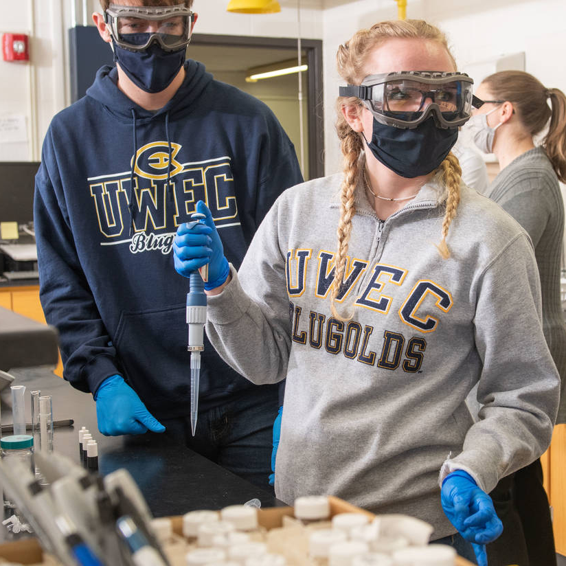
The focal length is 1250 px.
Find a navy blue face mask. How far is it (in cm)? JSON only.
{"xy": [412, 147], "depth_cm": 186.3}
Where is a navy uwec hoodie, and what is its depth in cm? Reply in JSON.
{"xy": [139, 219], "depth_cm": 218.8}
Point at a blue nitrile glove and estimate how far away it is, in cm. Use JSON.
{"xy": [201, 249], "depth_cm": 177.9}
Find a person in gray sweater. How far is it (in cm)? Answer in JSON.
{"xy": [392, 305], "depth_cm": 174.7}
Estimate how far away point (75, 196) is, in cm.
218.6
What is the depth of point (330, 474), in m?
1.746
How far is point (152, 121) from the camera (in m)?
2.242
